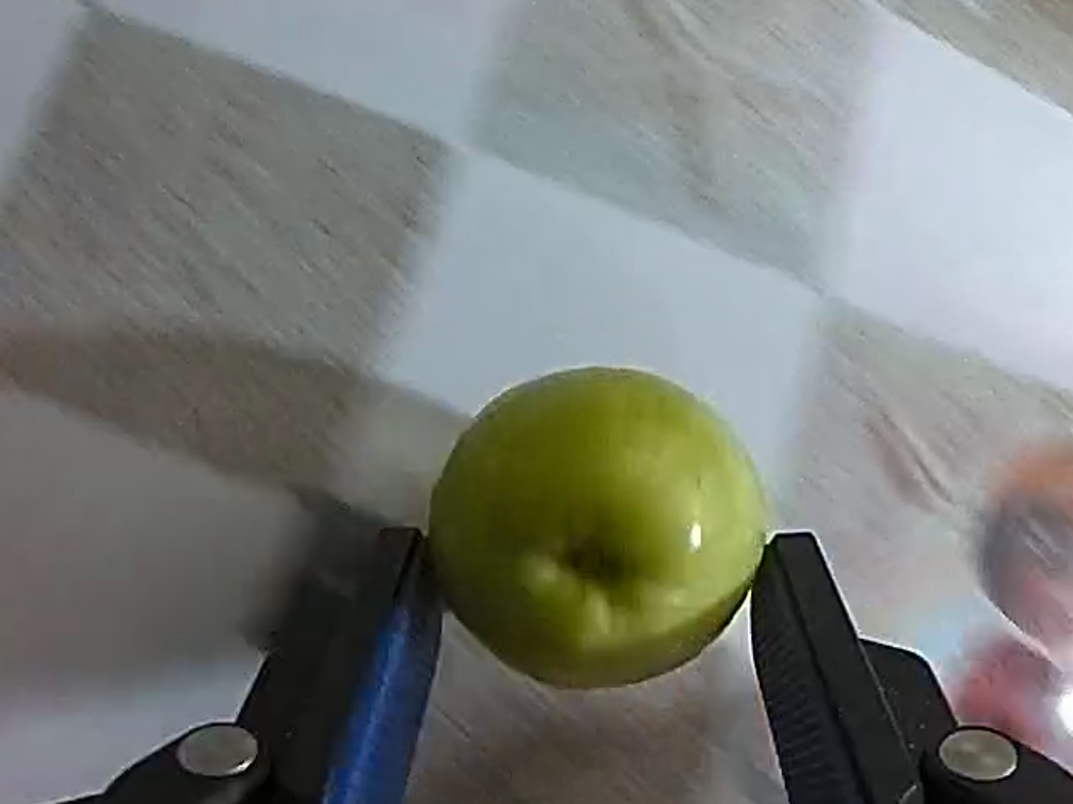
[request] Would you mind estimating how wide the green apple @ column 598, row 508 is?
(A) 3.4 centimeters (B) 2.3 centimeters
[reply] A
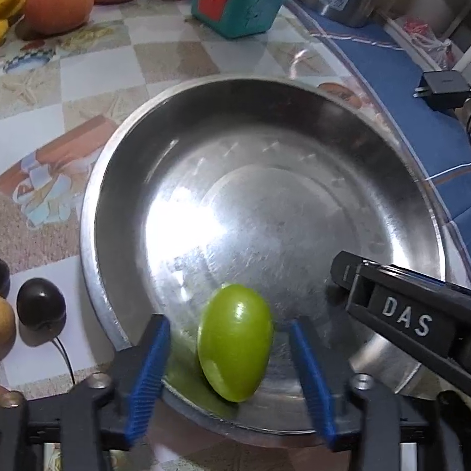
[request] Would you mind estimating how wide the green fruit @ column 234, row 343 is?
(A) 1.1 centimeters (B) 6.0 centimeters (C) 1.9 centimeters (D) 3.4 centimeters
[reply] D
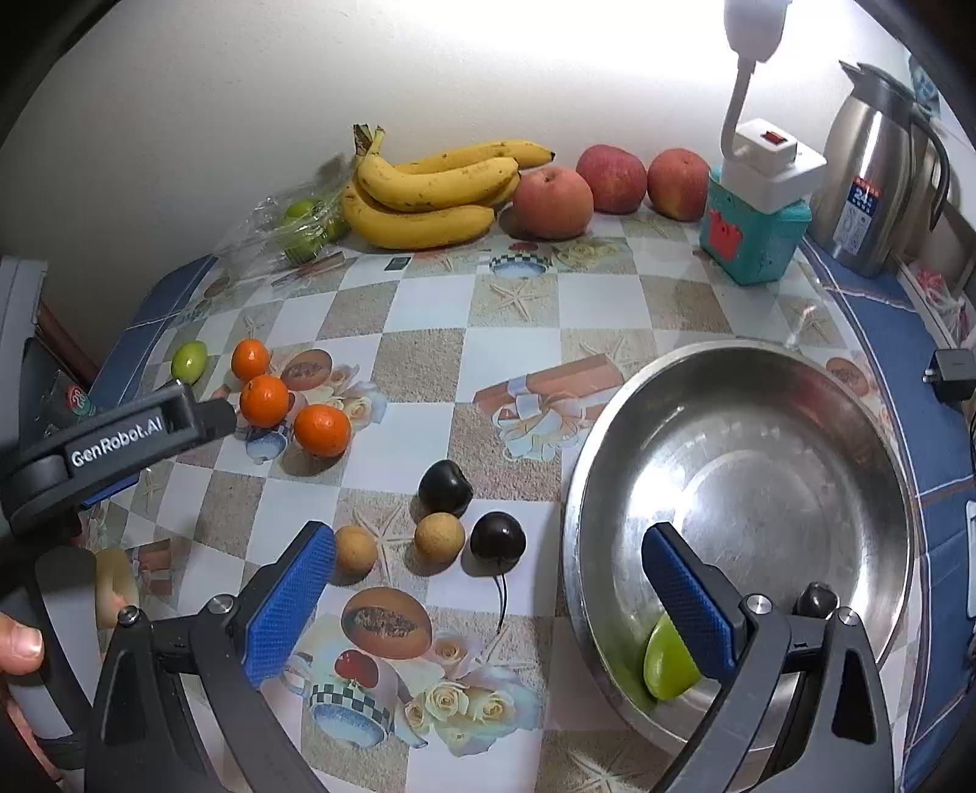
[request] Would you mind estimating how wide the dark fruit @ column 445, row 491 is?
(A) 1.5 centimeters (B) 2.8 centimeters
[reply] B
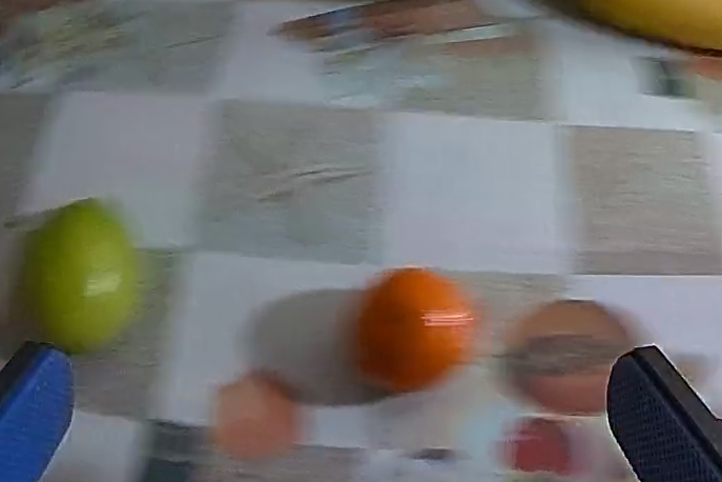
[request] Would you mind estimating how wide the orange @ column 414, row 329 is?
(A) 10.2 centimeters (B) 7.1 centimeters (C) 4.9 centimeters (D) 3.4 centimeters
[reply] D
